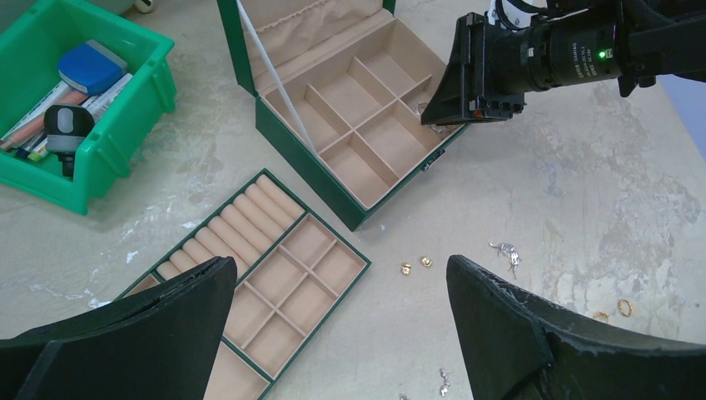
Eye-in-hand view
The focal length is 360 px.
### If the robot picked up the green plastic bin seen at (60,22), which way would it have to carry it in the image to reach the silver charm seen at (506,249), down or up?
down

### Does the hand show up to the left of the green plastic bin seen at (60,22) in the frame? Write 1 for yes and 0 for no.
0

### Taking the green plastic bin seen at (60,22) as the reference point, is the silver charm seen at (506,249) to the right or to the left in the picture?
right

